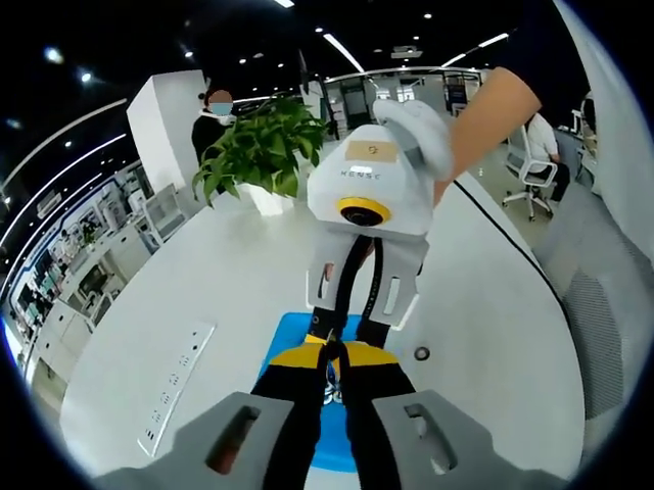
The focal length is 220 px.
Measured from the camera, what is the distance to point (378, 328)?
0.137 metres

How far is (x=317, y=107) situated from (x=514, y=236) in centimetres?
177.0

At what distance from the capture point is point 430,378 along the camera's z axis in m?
0.190

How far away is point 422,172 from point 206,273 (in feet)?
1.684

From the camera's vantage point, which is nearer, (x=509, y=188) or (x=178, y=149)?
(x=509, y=188)

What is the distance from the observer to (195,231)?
71.9 centimetres

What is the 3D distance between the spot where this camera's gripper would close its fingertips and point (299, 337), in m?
0.163

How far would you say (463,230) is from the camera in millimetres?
378

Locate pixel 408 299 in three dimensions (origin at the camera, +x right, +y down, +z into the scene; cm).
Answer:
(5.2, 3.6, 13.7)

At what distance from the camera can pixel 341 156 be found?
0.097 meters

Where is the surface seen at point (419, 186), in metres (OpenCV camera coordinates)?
(0.044, -0.030, 0.099)

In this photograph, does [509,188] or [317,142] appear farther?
[509,188]

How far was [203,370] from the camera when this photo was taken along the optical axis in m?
0.248

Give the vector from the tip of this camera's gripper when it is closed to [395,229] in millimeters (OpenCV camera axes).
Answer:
(34, -68, 6)

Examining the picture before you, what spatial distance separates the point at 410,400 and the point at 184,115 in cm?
350.2

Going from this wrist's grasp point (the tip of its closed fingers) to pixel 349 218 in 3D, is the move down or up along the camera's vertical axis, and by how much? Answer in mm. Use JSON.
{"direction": "up", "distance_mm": 73}

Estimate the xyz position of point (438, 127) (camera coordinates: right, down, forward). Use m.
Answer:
(0.055, -0.061, 0.089)

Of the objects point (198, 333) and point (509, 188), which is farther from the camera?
point (509, 188)

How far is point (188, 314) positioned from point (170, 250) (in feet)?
1.465

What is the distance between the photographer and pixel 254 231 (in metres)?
0.579

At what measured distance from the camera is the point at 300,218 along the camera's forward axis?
0.566 metres

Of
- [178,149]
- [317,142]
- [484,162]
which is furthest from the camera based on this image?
[484,162]

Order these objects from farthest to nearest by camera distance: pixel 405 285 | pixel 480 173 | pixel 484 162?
1. pixel 484 162
2. pixel 480 173
3. pixel 405 285

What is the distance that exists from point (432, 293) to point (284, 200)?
1.578 feet

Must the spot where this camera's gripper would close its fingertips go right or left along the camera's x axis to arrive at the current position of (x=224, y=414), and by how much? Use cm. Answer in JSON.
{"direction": "left", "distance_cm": 3.5}

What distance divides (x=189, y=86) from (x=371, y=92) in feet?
14.730

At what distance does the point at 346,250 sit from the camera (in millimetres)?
157
